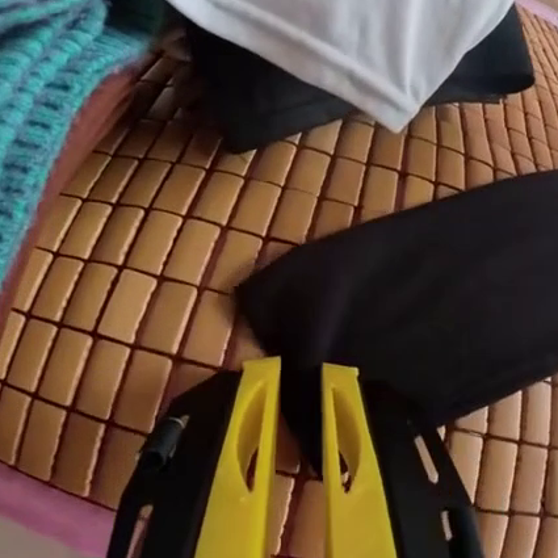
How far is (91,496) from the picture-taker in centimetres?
16.2

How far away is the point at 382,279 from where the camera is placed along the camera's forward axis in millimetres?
228

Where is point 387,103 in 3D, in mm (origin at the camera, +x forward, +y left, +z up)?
(186, -55, 97)

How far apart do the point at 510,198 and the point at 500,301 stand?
0.099m

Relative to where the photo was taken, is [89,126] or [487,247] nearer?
[89,126]

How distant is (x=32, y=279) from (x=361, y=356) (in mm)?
215

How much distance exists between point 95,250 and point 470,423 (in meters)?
0.259

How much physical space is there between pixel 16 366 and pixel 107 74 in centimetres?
16.9

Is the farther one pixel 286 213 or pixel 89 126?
pixel 286 213

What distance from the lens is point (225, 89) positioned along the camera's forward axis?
222 mm

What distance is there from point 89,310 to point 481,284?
0.248m

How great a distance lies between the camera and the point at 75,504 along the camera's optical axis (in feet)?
0.532

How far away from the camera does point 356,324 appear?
0.214 m

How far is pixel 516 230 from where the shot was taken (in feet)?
0.812

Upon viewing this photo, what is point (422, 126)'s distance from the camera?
303mm

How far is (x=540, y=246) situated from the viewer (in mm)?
242

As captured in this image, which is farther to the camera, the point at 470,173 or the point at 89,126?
the point at 470,173

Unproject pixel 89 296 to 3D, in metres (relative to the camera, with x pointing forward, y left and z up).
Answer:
(0.213, 0.116, -0.006)

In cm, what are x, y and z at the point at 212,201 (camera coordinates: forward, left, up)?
(24.8, 4.5, 5.2)

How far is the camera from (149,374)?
0.635ft

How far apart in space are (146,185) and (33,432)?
17.4cm
